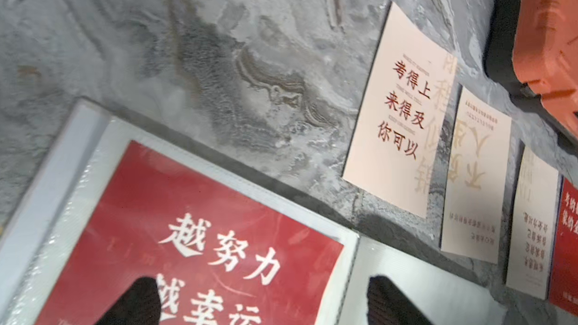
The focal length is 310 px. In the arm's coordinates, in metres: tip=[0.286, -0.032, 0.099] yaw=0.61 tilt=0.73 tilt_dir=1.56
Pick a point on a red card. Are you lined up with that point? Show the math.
Red card: at (240, 266)
Where the gripper would land if lowered vertically: (196, 238)
Error right in the image ~ 0.025 m
Error up in the image ~ -0.016 m
Image right, in the arm's axes = (cos(yaw), sin(yaw)) = (cos(0.61), sin(0.61)) = (0.820, 0.573)
Image up, in the arm's axes = (-sin(yaw), cos(yaw)) = (-0.573, 0.820)
Move = error right * image right + error up * image up = 0.025 * (0.820, 0.573) + (-0.016) * (-0.573, 0.820) = (0.030, 0.001) m
Goal = tip + move = (0.286, -0.032) + (0.030, 0.001) = (0.316, -0.031) m
Distance to move = sqrt(0.030**2 + 0.001**2) = 0.030 m
Lined up (within 0.02 m)? 0.030 >= 0.02, so no
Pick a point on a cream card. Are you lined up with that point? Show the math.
Cream card: at (392, 153)
Where the gripper would land if lowered vertically: (196, 238)
Error right in the image ~ 0.160 m
Error up in the image ~ 0.043 m
Image right, in the arm's axes = (cos(yaw), sin(yaw)) = (cos(0.61), sin(0.61)) = (0.820, 0.573)
Image up, in the arm's axes = (-sin(yaw), cos(yaw)) = (-0.573, 0.820)
Move = error right * image right + error up * image up = 0.160 * (0.820, 0.573) + 0.043 * (-0.573, 0.820) = (0.107, 0.127) m
Goal = tip + move = (0.286, -0.032) + (0.107, 0.127) = (0.393, 0.095) m
Distance to move = sqrt(0.107**2 + 0.127**2) = 0.166 m
Lined up (within 0.02 m)? 0.166 >= 0.02, so no
